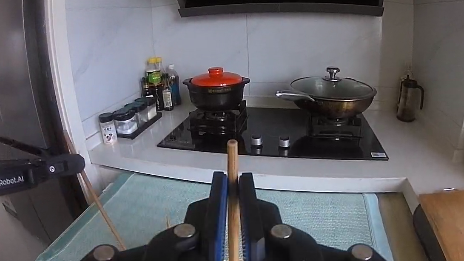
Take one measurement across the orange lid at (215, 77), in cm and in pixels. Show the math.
Actual size ≈ 17.8 cm
Endpoints: (194, 77), (241, 77)
Size in pixels = 241 − 194 = 47 px
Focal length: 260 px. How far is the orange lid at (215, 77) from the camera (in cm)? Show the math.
Depth = focal length × actual size ÷ size in pixels = 260 × 17.8 ÷ 47 = 98.5 cm
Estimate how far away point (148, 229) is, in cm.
56.7
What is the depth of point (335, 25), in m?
1.047
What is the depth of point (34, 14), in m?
0.645
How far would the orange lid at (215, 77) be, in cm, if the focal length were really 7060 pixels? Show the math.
Depth = focal length × actual size ÷ size in pixels = 7060 × 17.8 ÷ 47 = 2673.8 cm
